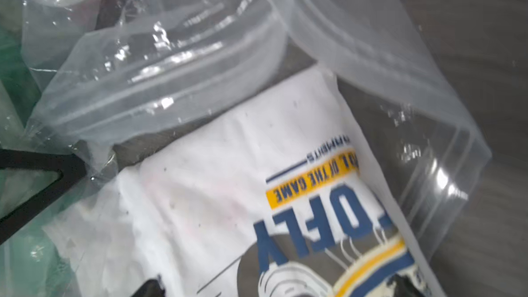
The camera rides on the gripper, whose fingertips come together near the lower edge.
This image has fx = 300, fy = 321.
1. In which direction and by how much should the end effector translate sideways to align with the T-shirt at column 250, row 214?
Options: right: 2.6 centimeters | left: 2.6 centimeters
left: 2.6 centimeters
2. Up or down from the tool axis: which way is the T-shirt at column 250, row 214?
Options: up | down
down
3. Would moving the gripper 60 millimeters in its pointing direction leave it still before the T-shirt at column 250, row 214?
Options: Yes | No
Yes
